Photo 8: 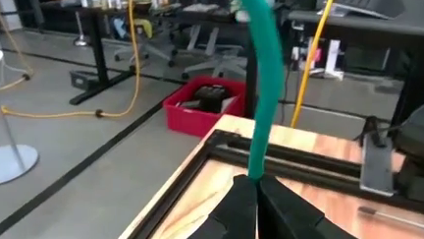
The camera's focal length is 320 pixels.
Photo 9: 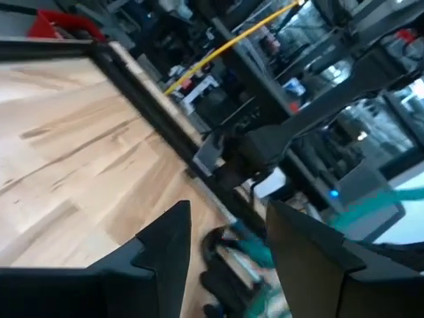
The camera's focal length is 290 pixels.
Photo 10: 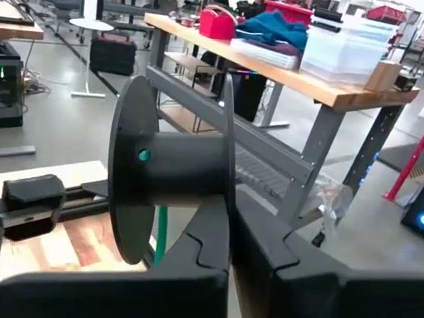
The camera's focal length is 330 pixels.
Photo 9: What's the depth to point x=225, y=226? about 50 centimetres
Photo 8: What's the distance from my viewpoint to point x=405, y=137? about 46 centimetres
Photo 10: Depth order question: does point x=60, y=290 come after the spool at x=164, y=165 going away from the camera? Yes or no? no
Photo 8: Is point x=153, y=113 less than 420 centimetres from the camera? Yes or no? yes
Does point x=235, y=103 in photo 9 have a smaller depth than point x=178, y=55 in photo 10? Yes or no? no
